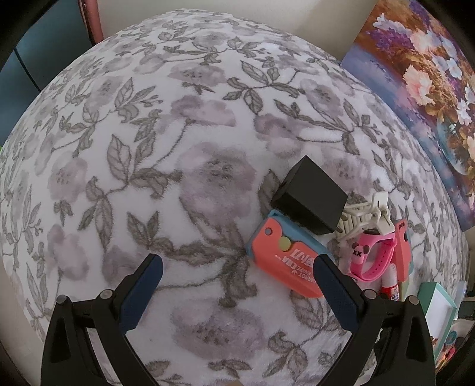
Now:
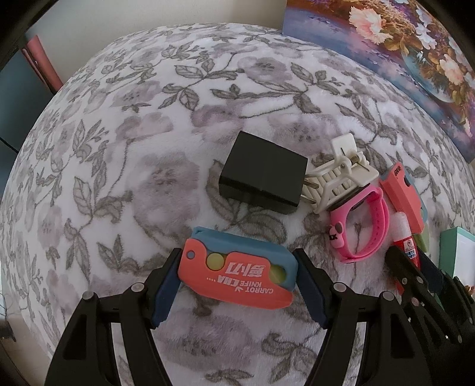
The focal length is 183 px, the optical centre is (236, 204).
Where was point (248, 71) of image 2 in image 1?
[309, 94]
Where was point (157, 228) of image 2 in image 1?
[203, 216]
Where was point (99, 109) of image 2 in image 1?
[153, 74]
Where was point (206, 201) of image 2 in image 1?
[257, 205]
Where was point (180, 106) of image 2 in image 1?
[244, 105]
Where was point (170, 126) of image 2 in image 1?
[233, 122]
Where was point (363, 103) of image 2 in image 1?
[393, 156]
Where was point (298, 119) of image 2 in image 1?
[344, 157]
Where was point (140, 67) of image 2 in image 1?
[204, 48]
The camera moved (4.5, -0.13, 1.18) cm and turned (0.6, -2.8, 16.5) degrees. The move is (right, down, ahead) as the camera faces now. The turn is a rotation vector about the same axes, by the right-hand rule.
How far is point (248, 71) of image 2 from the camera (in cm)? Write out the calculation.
Match in image 1: (309, 94)
Lens distortion: too large to triangulate
Depth by eye ≈ 18.0 cm
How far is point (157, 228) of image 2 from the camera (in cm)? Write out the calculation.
Match in image 1: (203, 216)
Lens distortion: too large to triangulate
Depth by eye ≈ 12.7 cm
